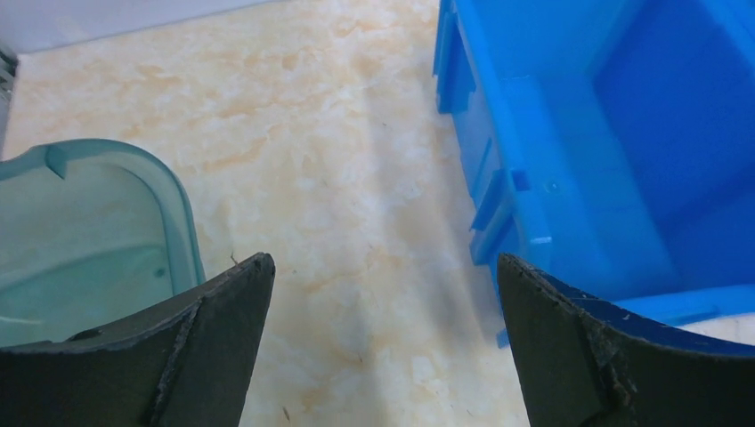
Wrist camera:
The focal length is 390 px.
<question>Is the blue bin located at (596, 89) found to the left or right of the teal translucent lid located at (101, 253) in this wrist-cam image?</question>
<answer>right</answer>
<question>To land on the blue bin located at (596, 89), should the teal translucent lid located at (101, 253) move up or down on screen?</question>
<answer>up</answer>
